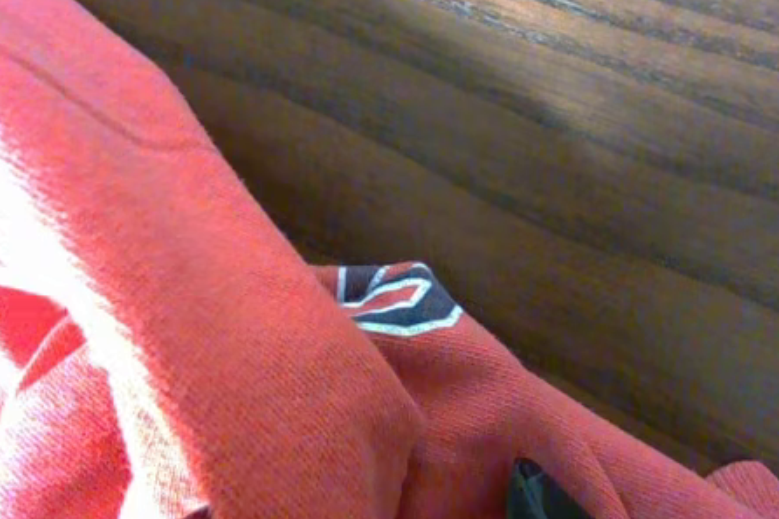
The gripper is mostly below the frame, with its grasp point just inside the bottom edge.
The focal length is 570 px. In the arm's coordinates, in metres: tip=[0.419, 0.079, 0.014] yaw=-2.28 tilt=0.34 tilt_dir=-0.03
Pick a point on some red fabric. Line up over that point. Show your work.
Red fabric: pixel (25, 179)
Going straight down, the gripper lands at: (393, 507)
Error right in the image ~ -0.053 m
Error up in the image ~ 0.054 m
Image right, in the arm's axes = (cos(yaw), sin(yaw)) = (cos(-2.28), sin(-2.28)) = (-0.651, -0.759)
Image up, in the arm's axes = (-sin(yaw), cos(yaw)) = (0.759, -0.651)
Move = error right * image right + error up * image up = -0.053 * (-0.651, -0.759) + 0.054 * (0.759, -0.651) = (0.075, 0.005) m
Target = tip + move = (0.419, 0.079) + (0.075, 0.005) = (0.494, 0.084) m
Distance to move = sqrt(0.075**2 + 0.005**2) = 0.075 m
Already lined up (within 0.02 m)? 0.075 >= 0.02, so no
